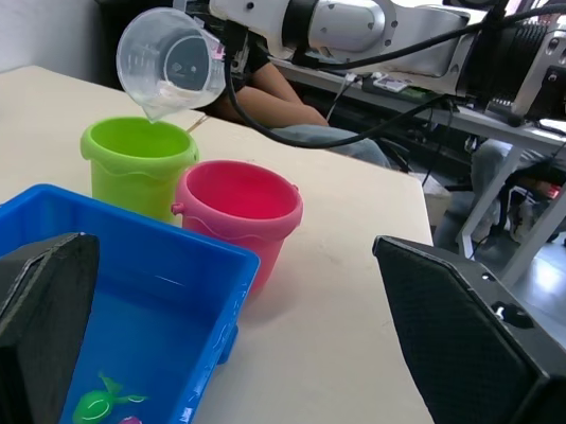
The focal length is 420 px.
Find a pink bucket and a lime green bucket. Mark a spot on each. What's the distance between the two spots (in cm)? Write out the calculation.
Pink bucket: at (235, 202), depth: about 39.1 cm
Lime green bucket: at (123, 161), depth: about 36.4 cm
Offset across the image: about 10.5 cm
Depth offset = 39.1 - 36.4 = 2.7 cm
Distance = sqrt(offset across the image^2 + depth offset^2) = sqrt(10.5^2 + 2.7^2) = 10.8 cm
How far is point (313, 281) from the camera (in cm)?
39.7
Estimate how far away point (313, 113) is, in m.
0.917
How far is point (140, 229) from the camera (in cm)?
31.2
